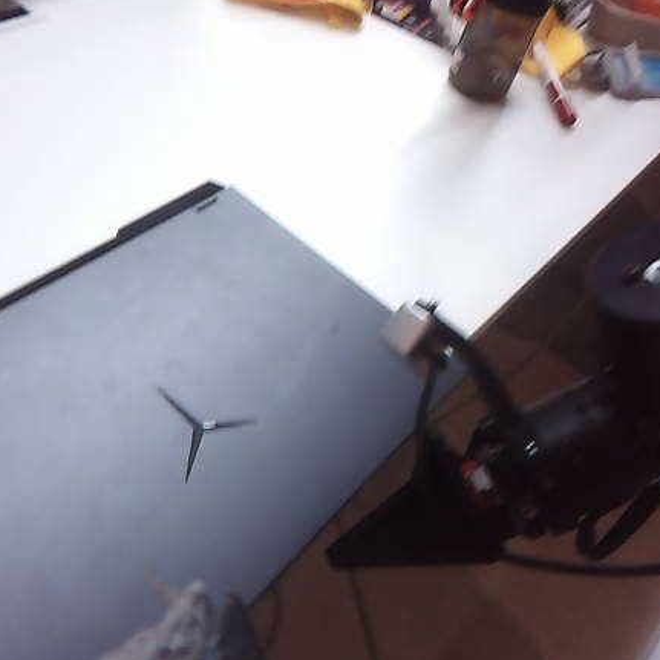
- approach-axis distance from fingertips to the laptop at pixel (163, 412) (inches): 11.5
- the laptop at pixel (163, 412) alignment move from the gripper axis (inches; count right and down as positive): -2.6, 6.7
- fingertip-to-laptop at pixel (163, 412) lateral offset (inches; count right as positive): -2.6
